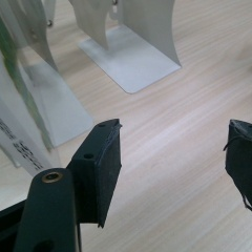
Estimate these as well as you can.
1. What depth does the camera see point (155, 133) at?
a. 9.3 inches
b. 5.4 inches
a. 9.3 inches
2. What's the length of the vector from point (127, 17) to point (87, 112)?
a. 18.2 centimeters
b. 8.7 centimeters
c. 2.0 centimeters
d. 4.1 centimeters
a. 18.2 centimeters
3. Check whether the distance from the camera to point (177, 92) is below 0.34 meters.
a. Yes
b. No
a. Yes
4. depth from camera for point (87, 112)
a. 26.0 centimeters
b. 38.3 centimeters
a. 26.0 centimeters
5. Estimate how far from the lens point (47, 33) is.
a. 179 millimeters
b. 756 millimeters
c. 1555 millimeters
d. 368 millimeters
d. 368 millimeters
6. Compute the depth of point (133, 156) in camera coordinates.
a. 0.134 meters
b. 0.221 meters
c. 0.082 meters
b. 0.221 meters
